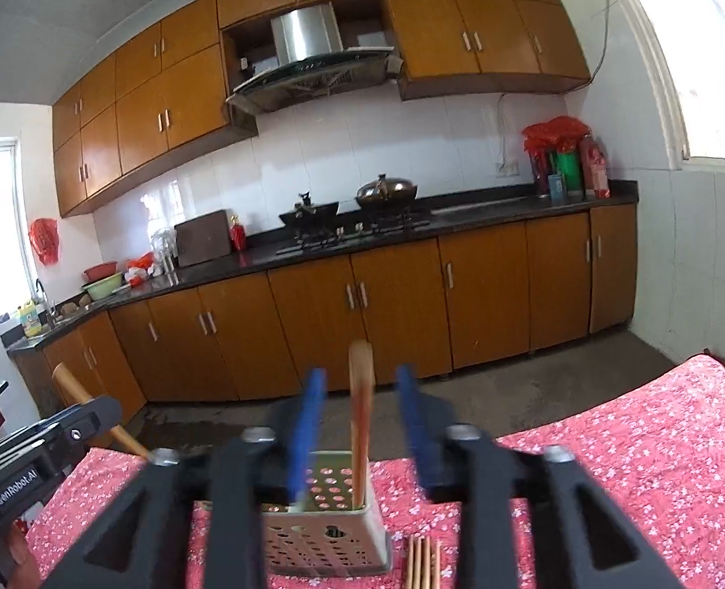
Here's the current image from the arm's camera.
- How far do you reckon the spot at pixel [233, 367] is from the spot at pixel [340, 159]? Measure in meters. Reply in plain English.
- In the real scene, the spot at pixel [233, 367] and the spot at pixel [340, 159] are separated by 1.30 m, point to point.
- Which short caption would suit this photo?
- Robot gripper at work in a kitchen
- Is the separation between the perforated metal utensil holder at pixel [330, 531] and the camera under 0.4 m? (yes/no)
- yes
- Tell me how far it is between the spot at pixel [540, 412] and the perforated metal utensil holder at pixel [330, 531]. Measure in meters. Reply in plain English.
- The spot at pixel [540, 412] and the perforated metal utensil holder at pixel [330, 531] sit about 1.26 m from each other.
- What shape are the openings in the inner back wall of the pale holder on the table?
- They are round.
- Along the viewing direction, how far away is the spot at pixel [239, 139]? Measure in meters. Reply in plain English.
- The distance between the lens and the spot at pixel [239, 139] is 1.68 m.
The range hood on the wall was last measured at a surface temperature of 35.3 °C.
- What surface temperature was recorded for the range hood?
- 35.3 °C
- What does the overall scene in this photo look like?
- The photo shows a kitchen with wooden cabinets, a long dark countertop and a range hood above a stove with cookware on it. In the foreground, dark gripper jaws with blue tips reach over a table covered by a pink floral cloth. A perforated holder and several thin wooden sticks are on the cloth.
